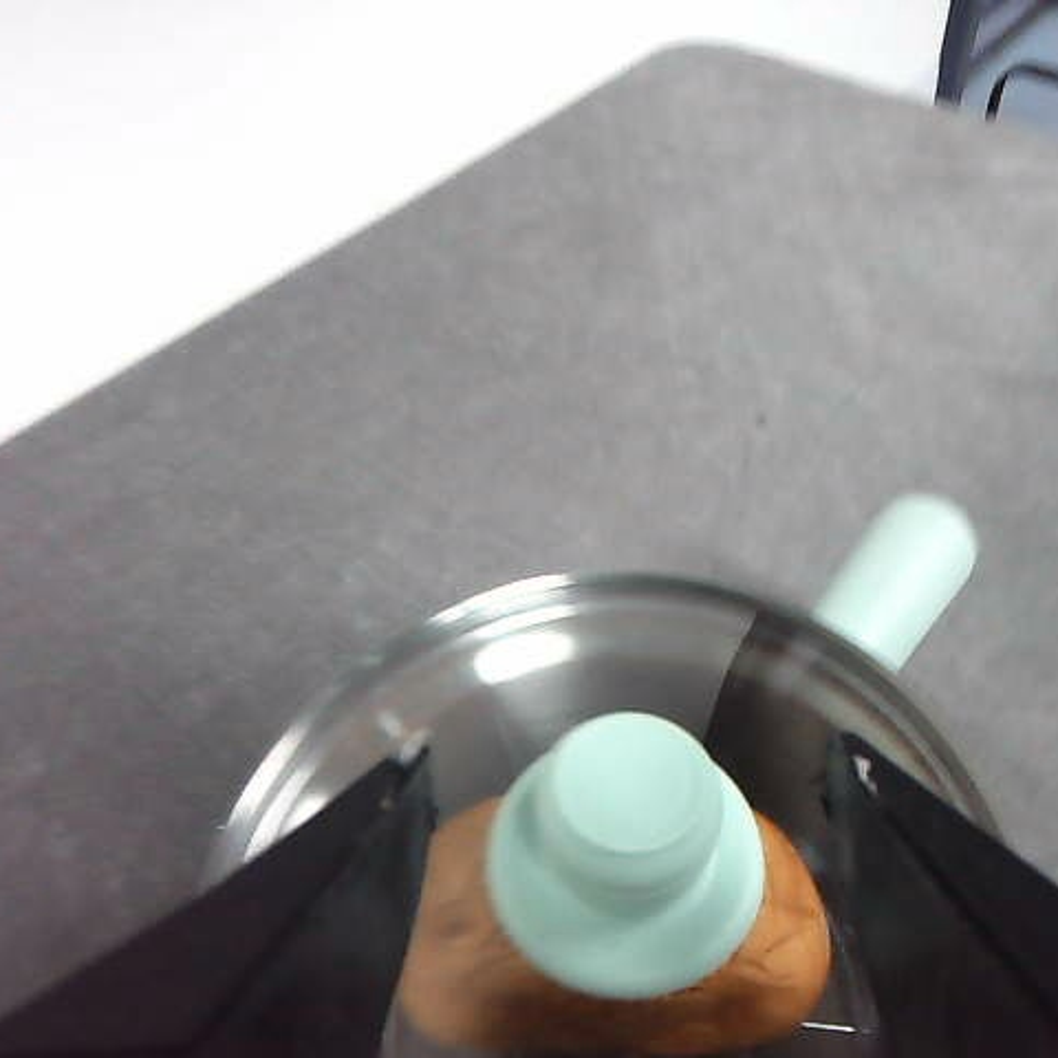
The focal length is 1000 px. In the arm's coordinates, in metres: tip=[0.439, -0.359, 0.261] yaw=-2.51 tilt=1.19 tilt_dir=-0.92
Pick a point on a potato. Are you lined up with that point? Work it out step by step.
Potato: at (779, 955)
Going straight down, the gripper lands at: (657, 1001)
Offset right in the image ~ 0.023 m
Offset up in the image ~ 0.016 m
Image right, in the arm's axes = (cos(yaw), sin(yaw)) = (cos(-2.51), sin(-2.51)) = (-0.807, -0.590)
Image up, in the arm's axes = (-sin(yaw), cos(yaw)) = (0.590, -0.807)
Move = offset right * image right + offset up * image up = 0.023 * (-0.807, -0.590) + 0.016 * (0.590, -0.807) = (-0.009, -0.026) m
Goal = tip + move = (0.439, -0.359) + (-0.009, -0.026) = (0.430, -0.385) m
Length of the move = sqrt((-0.009)**2 + (-0.026)**2) = 0.028 m
Lined up (within 0.02 m)? 0.028 >= 0.02, so no
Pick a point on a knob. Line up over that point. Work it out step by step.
Knob: at (629, 849)
Going straight down, the gripper lands at: (657, 1001)
Offset right in the image ~ -0.004 m
Offset up in the image ~ 0.014 m
Image right, in the arm's axes = (cos(yaw), sin(yaw)) = (cos(-2.51), sin(-2.51)) = (-0.807, -0.590)
Image up, in the arm's axes = (-sin(yaw), cos(yaw)) = (0.590, -0.807)
Move = offset right * image right + offset up * image up = -0.004 * (-0.807, -0.590) + 0.014 * (0.590, -0.807) = (0.011, -0.009) m
Goal = tip + move = (0.439, -0.359) + (0.011, -0.009) = (0.450, -0.368) m
Length of the move = sqrt(0.011**2 + (-0.009)**2) = 0.014 m
Lined up already (within 0.02 m)? 0.014 < 0.02, so yes
